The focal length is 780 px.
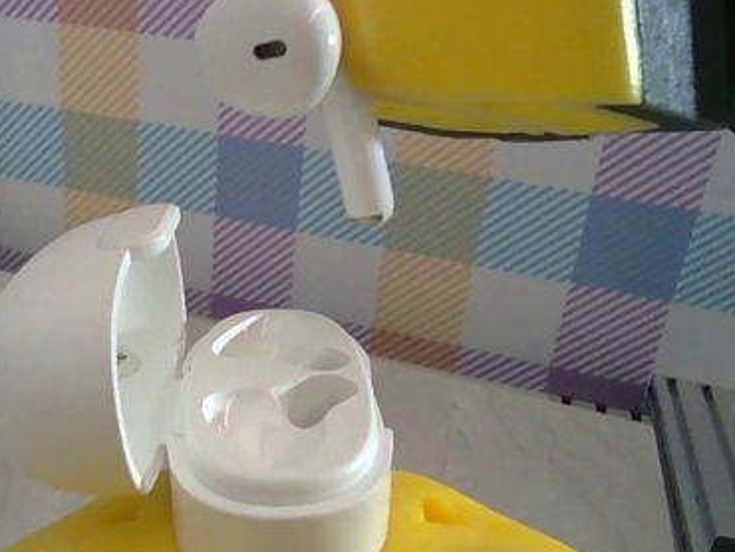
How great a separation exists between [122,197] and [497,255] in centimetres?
38.9

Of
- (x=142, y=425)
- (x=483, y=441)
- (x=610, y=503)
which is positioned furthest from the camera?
(x=483, y=441)

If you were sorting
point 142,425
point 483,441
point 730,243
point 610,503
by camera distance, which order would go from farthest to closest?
point 730,243, point 483,441, point 610,503, point 142,425

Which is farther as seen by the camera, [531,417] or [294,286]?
[294,286]

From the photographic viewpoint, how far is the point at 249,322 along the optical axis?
3.49 inches

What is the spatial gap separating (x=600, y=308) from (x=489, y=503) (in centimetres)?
25.2

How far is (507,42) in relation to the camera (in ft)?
0.289

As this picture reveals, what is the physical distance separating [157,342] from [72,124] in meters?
0.761

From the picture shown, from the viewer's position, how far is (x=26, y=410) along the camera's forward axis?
6.3cm

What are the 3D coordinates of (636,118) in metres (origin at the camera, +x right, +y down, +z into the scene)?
(0.034, -0.020, 0.101)

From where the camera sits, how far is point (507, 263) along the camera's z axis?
746 millimetres

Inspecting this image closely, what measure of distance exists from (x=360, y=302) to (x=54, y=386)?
73.2cm

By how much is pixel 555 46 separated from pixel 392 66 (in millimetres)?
19

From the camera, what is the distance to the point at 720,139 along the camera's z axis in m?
0.665

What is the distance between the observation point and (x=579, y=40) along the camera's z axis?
3.51 inches

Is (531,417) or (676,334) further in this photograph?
(676,334)

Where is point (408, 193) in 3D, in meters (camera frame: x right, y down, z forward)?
(0.037, -0.078, 0.737)

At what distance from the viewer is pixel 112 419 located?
0.062 meters

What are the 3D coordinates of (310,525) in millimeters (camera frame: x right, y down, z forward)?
(-5, 20, 64)

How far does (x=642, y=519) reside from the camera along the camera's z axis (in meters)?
0.580

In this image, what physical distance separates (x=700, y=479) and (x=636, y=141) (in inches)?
10.73

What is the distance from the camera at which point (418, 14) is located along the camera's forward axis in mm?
85

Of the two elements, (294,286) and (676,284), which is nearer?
(676,284)
